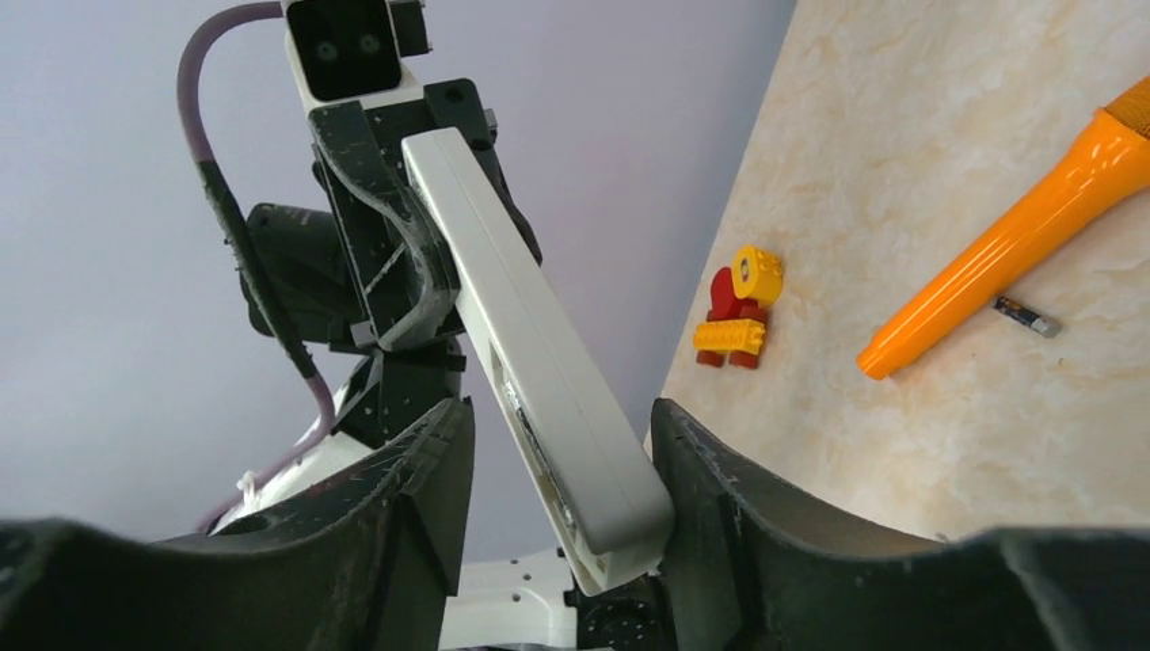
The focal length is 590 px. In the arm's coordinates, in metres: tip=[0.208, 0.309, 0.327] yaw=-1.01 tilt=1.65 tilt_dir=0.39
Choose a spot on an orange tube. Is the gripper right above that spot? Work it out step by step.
Orange tube: pixel (1100, 175)
Where the gripper would land: (559, 410)
Offset right in the image ≈ 0.106 m
Offset up in the image ≈ 0.187 m
Image right, in the arm's axes = (cos(yaw), sin(yaw)) = (cos(-1.01), sin(-1.01)) = (0.532, -0.847)
Image up, in the arm's axes = (-sin(yaw), cos(yaw)) = (0.847, 0.532)
Move = offset right × image right + offset up × image up = 0.106 × (0.532, -0.847) + 0.187 × (0.847, 0.532) = (0.215, 0.010) m
Goal = tip + move = (0.208, 0.309) + (0.215, 0.010) = (0.423, 0.319) m
Distance to move = √(0.215² + 0.010²) = 0.215 m
Lined up (within 0.02 m)? 0.215 ≥ 0.02, so no
